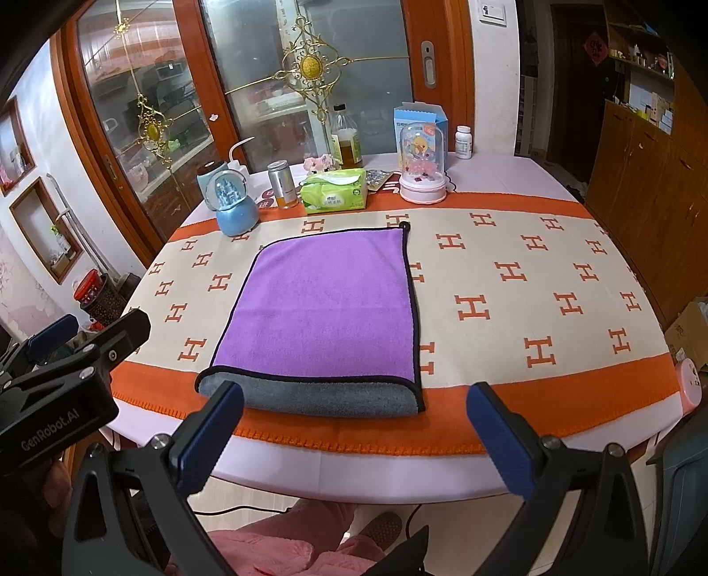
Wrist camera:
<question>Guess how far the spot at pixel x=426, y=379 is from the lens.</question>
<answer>12.2 in</answer>
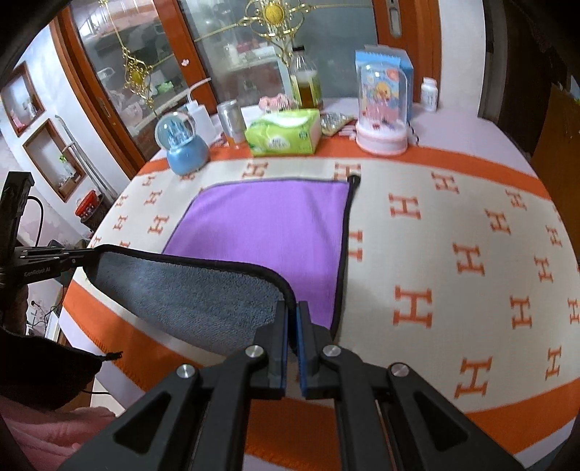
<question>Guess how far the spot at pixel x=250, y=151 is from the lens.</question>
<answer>18.0 in</answer>
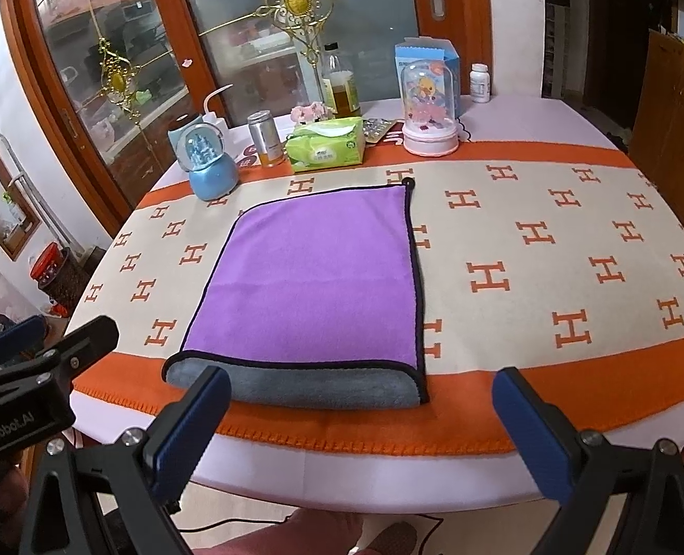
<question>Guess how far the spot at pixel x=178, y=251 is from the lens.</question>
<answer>20.2 in</answer>
